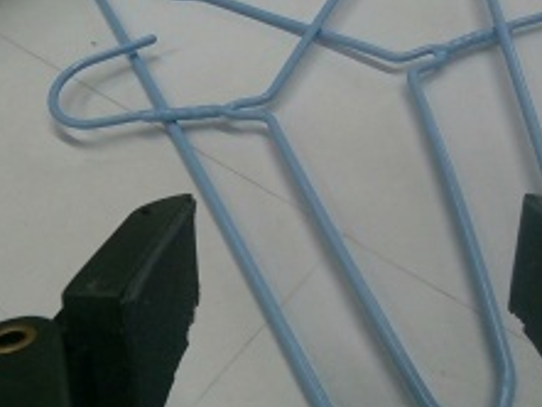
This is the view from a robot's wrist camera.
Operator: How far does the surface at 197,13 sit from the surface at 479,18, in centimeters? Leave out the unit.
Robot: 14.2
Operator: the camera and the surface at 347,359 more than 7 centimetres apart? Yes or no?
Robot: yes
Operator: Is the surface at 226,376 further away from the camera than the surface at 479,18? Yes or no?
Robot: no
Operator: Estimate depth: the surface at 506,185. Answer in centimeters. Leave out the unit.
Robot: 18.2
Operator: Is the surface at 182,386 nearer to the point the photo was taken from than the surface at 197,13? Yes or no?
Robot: yes
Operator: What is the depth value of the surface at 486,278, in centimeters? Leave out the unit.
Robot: 16.0
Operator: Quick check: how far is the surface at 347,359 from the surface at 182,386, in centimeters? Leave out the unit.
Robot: 5.0
